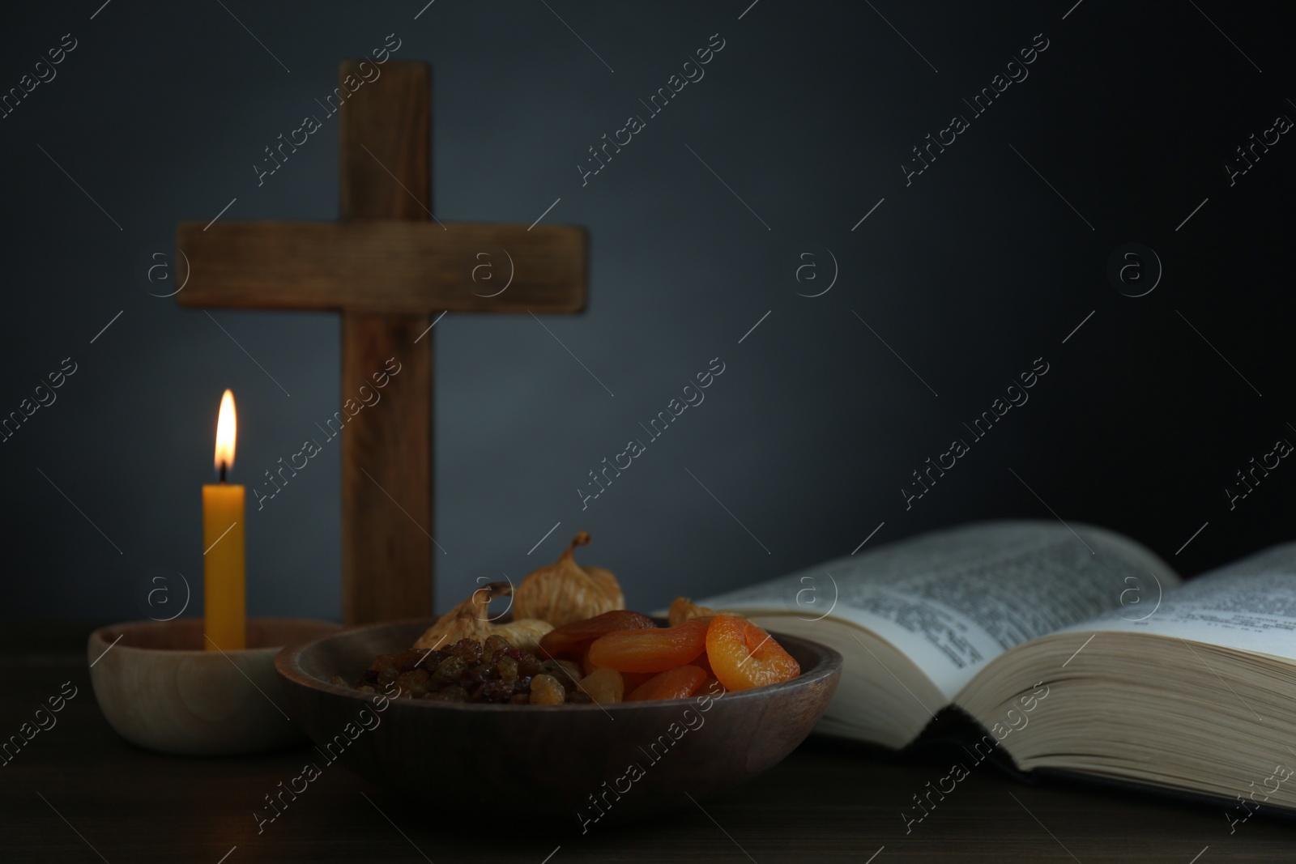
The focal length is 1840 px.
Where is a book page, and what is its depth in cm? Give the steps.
Pixel: (963, 589)
Edges: (703, 604), (1173, 572)
Span in pixels = √((1173 - 703)² + (604 - 572)²) = 471 px
Actual span ≈ 17.4 cm
Depth = focal length · actual span / span in pixels = 1840 · 17.4 / 471 = 68.0 cm
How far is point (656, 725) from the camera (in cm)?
47.5
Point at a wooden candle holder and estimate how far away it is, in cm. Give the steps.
Pixel: (196, 686)
Edges: (92, 683), (341, 628)
Span in pixels = √((341 - 92)² + (683 - 628)²) = 255 px
Actual span ≈ 7.8 cm
Depth = focal length · actual span / span in pixels = 1840 · 7.8 / 255 = 56.3 cm
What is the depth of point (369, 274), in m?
0.67
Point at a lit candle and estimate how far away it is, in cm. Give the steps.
Pixel: (223, 546)
Edges: (223, 649), (226, 390)
Span in pixels = √((226 - 223)² + (649 - 390)²) = 259 px
Actual span ≈ 8.2 cm
Depth = focal length · actual span / span in pixels = 1840 · 8.2 / 259 = 58.3 cm
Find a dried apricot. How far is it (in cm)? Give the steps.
Pixel: (650, 648)
Edges: (587, 656), (705, 640)
Span in pixels = √((705 - 587)² + (656 - 640)²) = 119 px
Actual span ≈ 3.3 cm
Depth = focal length · actual span / span in pixels = 1840 · 3.3 / 119 = 51.0 cm
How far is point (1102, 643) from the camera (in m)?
0.55
